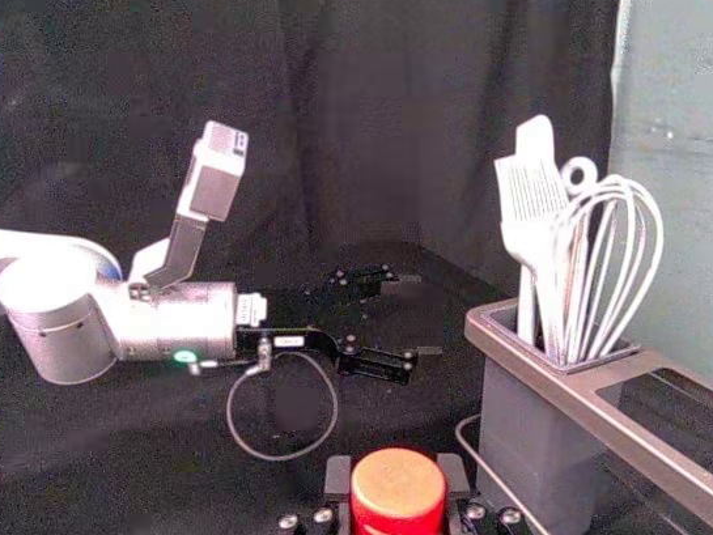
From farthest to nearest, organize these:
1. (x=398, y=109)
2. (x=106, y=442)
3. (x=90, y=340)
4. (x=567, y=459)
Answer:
(x=398, y=109)
(x=106, y=442)
(x=90, y=340)
(x=567, y=459)

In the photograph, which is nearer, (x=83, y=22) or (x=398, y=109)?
(x=83, y=22)

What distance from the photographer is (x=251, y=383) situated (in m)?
0.502

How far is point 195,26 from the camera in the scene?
671 millimetres

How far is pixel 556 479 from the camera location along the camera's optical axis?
0.258m

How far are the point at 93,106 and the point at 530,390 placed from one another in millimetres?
663

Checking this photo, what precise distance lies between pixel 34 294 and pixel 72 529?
16.4 centimetres

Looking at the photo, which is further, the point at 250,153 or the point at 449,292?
the point at 250,153

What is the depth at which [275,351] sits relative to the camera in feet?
1.240

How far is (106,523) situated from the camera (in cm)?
34.9

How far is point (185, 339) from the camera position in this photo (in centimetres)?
35.3

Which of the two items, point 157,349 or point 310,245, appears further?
point 310,245

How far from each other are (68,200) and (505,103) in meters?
0.663

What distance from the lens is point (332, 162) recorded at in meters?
0.801

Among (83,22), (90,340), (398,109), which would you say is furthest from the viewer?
(398,109)

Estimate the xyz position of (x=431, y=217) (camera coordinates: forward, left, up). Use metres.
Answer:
(0.883, -0.127, 0.084)

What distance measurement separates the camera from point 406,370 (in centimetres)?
36.1

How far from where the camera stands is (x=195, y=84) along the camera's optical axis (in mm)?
697

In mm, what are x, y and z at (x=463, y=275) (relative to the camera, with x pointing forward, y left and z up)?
(753, -157, -12)

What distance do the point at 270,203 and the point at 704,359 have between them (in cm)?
69.7

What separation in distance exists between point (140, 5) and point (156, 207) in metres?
0.261

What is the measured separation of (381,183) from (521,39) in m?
0.298

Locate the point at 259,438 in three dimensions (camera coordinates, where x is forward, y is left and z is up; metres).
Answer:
(0.429, 0.081, -0.144)
